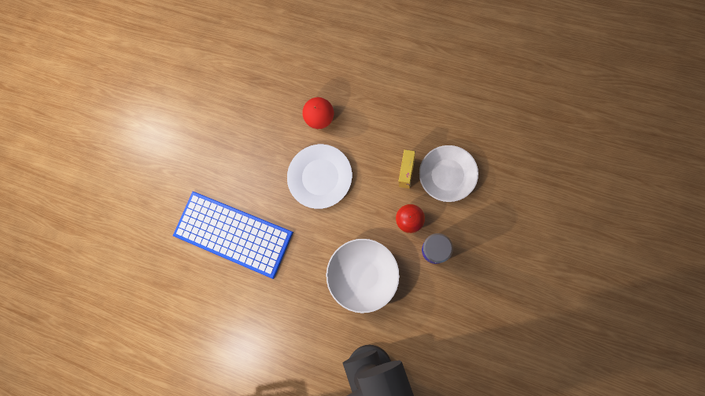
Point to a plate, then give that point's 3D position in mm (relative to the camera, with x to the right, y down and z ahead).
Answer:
(319, 176), at (-86, -57, 1184)

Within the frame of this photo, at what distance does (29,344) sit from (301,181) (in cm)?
85.6

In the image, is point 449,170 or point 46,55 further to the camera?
point 46,55

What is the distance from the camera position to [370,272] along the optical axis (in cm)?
112.7

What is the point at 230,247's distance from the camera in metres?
1.168

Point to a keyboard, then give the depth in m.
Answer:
(233, 234), 1.176 m

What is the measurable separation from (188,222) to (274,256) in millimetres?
254

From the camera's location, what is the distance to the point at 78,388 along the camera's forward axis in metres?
1.174

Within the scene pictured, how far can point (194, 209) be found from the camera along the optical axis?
3.929 feet

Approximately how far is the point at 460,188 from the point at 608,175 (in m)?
0.357

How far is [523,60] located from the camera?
3.848ft

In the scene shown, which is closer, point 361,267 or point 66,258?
point 361,267

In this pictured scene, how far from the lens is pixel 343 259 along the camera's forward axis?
1.129 meters

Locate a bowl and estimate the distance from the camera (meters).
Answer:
(362, 276), 1.128 meters

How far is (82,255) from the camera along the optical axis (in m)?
1.233

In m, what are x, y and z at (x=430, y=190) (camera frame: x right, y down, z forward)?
(0.195, -0.019, 1.129)

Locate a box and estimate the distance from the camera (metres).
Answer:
(407, 169), 1.086 metres

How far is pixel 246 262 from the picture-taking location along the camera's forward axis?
3.794 feet

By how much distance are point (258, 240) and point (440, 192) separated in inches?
18.98

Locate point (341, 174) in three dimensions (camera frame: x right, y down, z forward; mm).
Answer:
(-30, -63, 1174)
